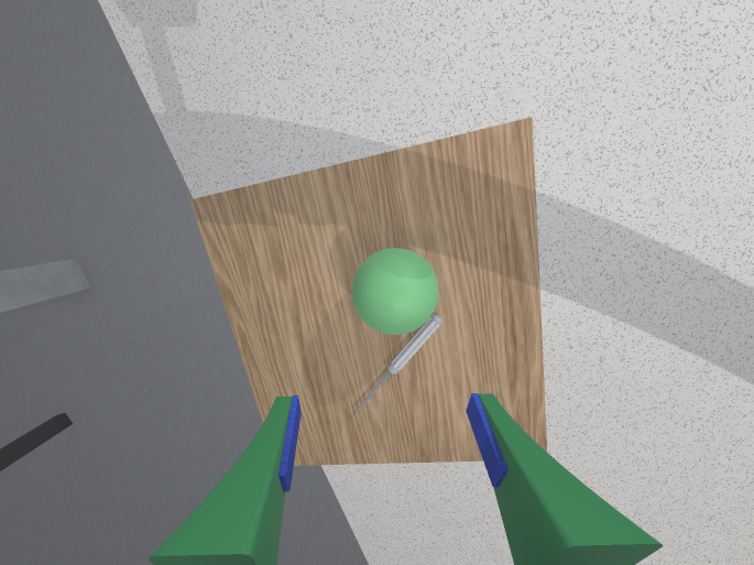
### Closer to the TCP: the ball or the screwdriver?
ball

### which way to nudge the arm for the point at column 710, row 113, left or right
right

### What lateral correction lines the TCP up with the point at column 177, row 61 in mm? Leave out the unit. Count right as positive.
-164

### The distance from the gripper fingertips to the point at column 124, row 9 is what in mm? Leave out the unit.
390

